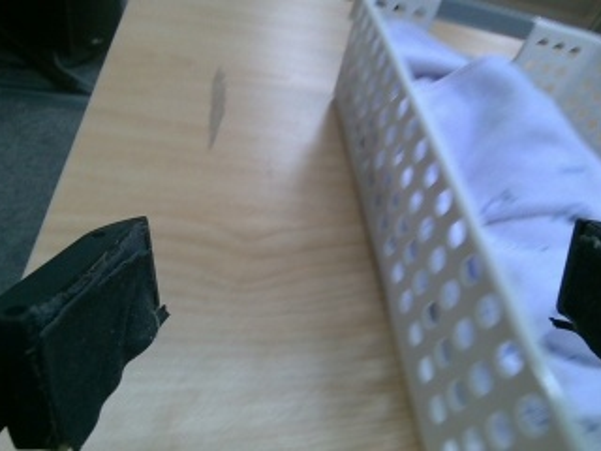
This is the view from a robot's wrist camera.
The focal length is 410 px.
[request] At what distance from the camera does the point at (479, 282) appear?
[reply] 12.3 cm
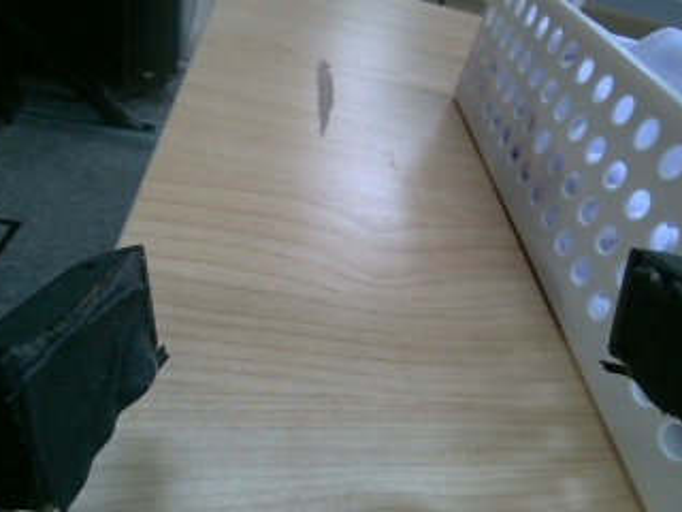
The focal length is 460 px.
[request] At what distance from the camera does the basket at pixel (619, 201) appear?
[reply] 14.6 cm
